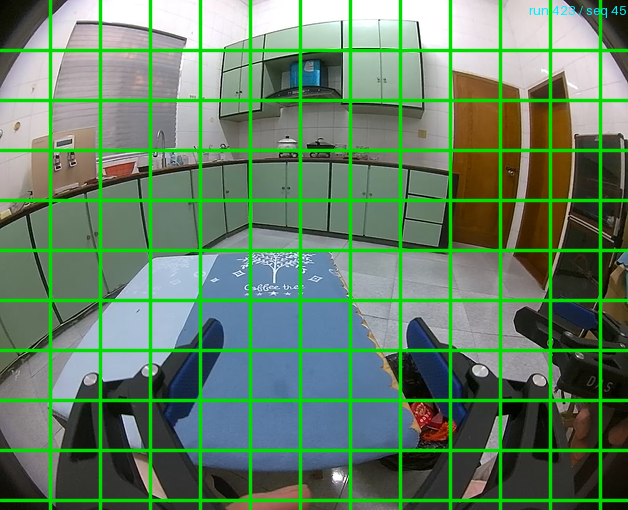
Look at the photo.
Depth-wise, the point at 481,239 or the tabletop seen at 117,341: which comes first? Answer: the tabletop seen at 117,341
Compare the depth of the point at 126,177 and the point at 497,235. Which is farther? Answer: the point at 497,235
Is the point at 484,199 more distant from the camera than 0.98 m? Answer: yes
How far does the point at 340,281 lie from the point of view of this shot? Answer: approx. 0.56 m
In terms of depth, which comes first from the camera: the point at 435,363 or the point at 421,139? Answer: the point at 435,363
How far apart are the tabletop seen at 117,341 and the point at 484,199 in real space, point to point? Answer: approx. 3.09 m
